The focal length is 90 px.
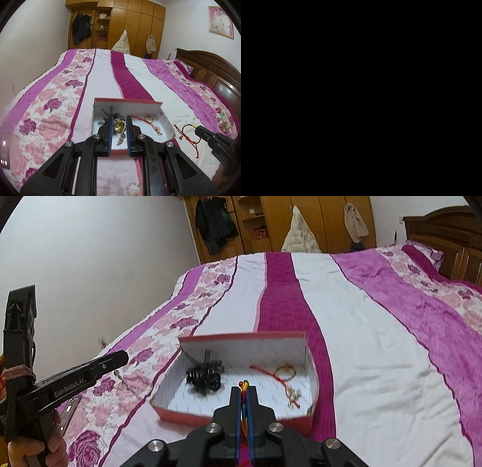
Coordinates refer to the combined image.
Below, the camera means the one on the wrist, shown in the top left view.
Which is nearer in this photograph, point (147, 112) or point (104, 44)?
point (147, 112)

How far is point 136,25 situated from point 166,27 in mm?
898

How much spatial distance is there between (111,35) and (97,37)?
2.009 feet

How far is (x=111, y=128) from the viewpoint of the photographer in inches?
3.53

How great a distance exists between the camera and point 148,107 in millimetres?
357

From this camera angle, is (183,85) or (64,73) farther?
(183,85)

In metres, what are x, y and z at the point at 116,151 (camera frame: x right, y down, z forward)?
(-0.008, 0.144, 0.210)

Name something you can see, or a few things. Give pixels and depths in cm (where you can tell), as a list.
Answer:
- red cord bracelet [148,120]
- green bead bracelet [133,188]
- red shoebox lid [126,102]: 33.0 cm
- bead dangle [119,127]: 11.5 cm
- wooden headboard [211,70]
- phone [4,154]

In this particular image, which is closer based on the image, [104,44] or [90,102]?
[90,102]

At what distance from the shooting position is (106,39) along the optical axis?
2.272 metres

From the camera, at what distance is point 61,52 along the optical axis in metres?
2.184

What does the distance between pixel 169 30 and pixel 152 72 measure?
2.014m

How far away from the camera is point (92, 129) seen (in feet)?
0.778

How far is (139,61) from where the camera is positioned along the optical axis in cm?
114.5

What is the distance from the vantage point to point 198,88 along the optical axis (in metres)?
0.774

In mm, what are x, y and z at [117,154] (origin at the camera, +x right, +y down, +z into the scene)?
(-5, 167, 228)

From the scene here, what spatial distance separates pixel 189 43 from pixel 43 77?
2.393 metres

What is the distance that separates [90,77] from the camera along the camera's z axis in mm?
625
